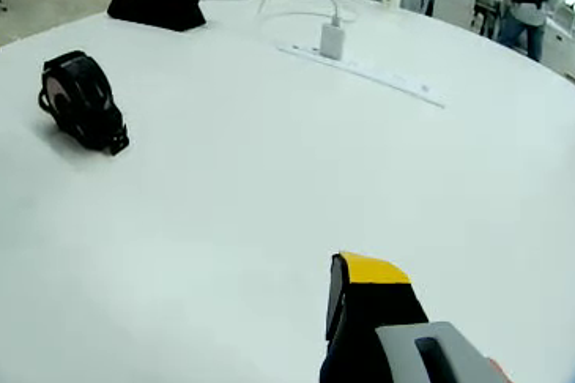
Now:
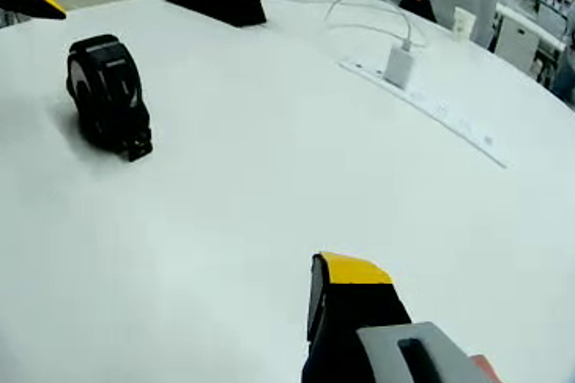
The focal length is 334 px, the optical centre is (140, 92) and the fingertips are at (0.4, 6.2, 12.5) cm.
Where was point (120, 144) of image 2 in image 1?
[101, 142]
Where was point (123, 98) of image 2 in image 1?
[99, 102]
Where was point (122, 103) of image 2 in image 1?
[97, 106]
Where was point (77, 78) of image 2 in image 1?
[55, 91]
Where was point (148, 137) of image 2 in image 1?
[124, 132]
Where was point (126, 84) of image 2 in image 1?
[101, 89]
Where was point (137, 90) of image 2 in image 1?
[109, 94]
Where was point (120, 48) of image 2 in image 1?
[88, 60]
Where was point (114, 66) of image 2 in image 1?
[87, 76]
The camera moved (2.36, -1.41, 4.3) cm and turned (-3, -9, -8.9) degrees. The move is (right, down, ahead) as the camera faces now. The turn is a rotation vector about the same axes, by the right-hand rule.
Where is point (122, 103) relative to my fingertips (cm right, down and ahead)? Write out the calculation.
Match in image 1: (97, 106)
Lens distortion: small
Without the rotation = (97, 106) rotated by (3, 9, 8.9) degrees = (149, 86)
Parallax in x = 149 - 122 = 27 px
Pixels from centre = 149 - 140 = 9 px
Depth = (focal length * move right - pixels from centre * move ahead) / parallax = (334 * 2.36 - 9 * 4.3) / 27 = (788.24 - 38.7) / 27 = 749.54 / 27 = 27.8 cm
Right of the camera = (x - centre x) * depth / focal length = (122 - 140) * 27.8 / 334 = -1.5 cm
Down from the camera = (y - centre y) * depth / focal length = (103 - 92) * 27.8 / 334 = 0.9 cm
From the fingertips = (right, down, depth) - fingertips = (-1.5, 0.9, 27.8) - (0.4, 6.2, 12.5) = (-1.9, -5.3, 15.3) cm
Between the fingers? no
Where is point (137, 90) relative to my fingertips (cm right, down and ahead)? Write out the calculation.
Match in image 1: (109, 94)
Lens distortion: small
Without the rotation = (109, 94) rotated by (3, 9, 8.9) degrees = (163, 76)
Parallax in x = 163 - 137 = 26 px
Pixels from centre = 163 - 140 = 23 px
Depth = (focal length * move right - pixels from centre * move ahead) / parallax = (334 * 2.36 - 23 * 4.3) / 26 = (788.24 - 98.9) / 26 = 689.34 / 26 = 26.5 cm
Right of the camera = (x - centre x) * depth / focal length = (137 - 140) * 26.5 / 334 = -0.2 cm
Down from the camera = (y - centre y) * depth / focal length = (90 - 92) * 26.5 / 334 = -0.2 cm
From the fingertips = (right, down, depth) - fingertips = (-0.2, -0.2, 26.5) - (0.4, 6.2, 12.5) = (-0.6, -6.4, 14.0) cm
Between the fingers? no
